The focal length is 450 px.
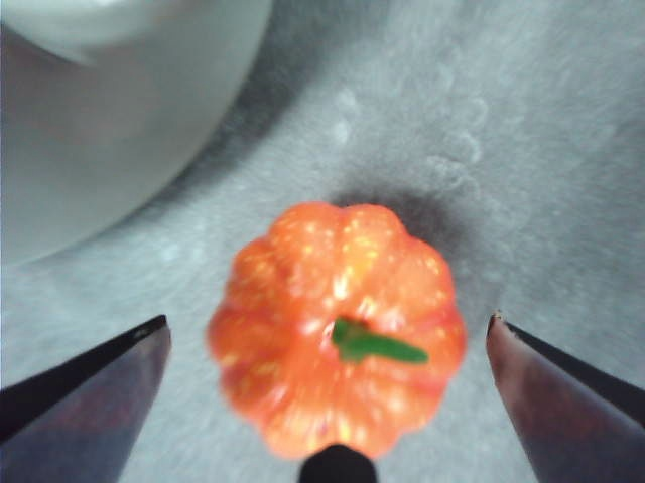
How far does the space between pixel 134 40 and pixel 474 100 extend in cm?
14.4

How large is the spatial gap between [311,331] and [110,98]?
13.2 cm

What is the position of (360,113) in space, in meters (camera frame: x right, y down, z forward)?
(0.012, -0.053, 0.189)

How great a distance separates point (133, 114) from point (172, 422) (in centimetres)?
12.8

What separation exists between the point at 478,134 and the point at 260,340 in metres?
0.119

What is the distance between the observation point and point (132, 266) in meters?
0.195

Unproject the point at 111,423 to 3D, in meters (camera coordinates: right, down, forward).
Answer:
(-0.048, 0.040, 0.100)

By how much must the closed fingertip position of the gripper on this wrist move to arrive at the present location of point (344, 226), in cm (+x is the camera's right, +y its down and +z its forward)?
(0.4, -3.0, 0.5)

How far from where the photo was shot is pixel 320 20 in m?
0.194

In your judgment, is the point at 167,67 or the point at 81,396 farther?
the point at 167,67

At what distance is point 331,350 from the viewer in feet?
0.432

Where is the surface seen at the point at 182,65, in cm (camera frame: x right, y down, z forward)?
(-5.8, -6.9, 18.0)

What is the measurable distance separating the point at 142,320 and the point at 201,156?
2.92 inches

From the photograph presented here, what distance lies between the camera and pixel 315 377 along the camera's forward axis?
0.432 feet

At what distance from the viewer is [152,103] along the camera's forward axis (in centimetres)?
18.3

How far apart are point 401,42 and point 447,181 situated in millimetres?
61

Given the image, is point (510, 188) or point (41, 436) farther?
point (510, 188)

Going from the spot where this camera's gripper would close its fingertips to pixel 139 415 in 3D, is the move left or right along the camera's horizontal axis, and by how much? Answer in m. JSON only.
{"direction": "left", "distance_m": 0.047}

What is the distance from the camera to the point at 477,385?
0.579 ft

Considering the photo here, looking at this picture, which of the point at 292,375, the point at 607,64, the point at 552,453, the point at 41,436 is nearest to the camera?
the point at 41,436

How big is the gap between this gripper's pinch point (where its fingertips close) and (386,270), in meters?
0.024

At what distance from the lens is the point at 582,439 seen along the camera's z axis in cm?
9.3

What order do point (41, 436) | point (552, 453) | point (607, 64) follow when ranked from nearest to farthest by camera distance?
point (41, 436), point (552, 453), point (607, 64)

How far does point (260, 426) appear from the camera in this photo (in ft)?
0.437

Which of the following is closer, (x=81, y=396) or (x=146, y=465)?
(x=81, y=396)

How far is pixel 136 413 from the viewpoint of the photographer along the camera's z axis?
4.33 inches

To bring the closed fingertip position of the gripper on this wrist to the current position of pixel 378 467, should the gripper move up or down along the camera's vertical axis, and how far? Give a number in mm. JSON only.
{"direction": "down", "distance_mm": 63}
